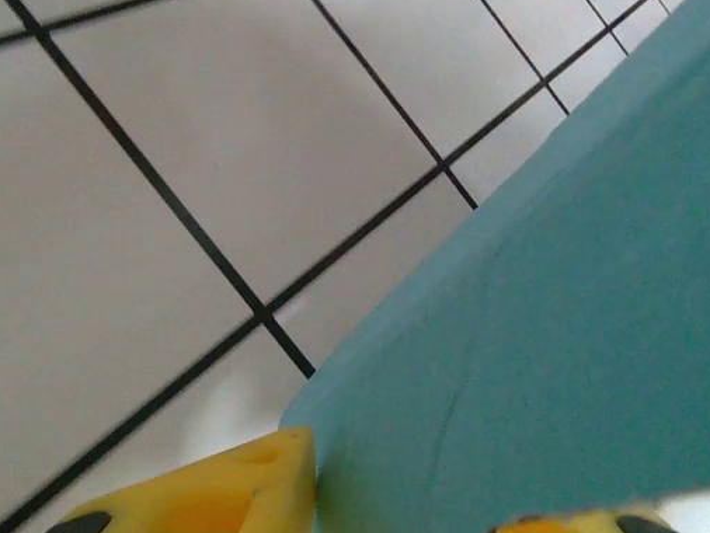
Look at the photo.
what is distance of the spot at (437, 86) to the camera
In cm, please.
Roughly 23.1 cm.

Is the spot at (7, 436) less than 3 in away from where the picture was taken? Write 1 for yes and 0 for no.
0

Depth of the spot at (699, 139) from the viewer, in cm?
About 4.5 cm.

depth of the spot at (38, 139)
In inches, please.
About 5.5 in from the camera.

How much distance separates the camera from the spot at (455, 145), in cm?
22.5 cm or so.

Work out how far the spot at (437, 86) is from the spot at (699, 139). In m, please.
Around 0.197 m, point to point.

